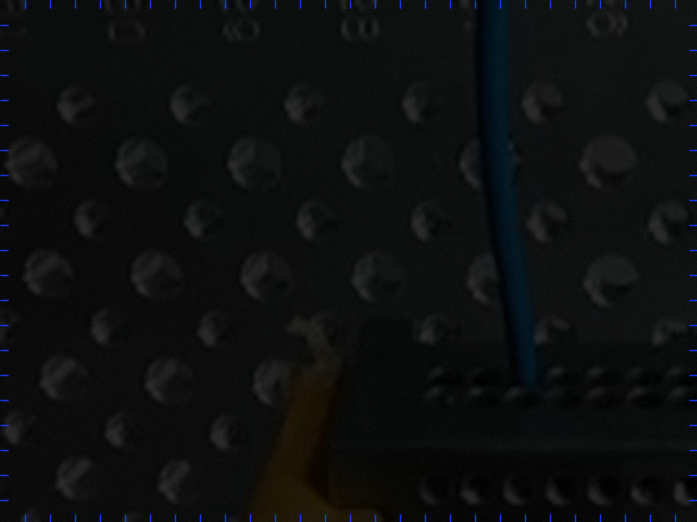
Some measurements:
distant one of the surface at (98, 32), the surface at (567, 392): surface at (98, 32)
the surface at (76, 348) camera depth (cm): 24.8
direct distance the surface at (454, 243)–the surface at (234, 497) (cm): 6.6
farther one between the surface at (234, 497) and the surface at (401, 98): surface at (234, 497)
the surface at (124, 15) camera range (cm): 22.4
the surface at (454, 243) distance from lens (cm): 22.0
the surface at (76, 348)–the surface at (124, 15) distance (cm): 6.2
